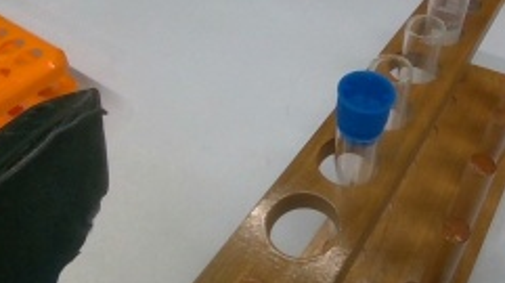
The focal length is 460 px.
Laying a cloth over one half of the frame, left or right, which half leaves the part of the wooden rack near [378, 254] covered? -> right
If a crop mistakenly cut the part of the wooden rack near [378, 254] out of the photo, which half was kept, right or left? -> left
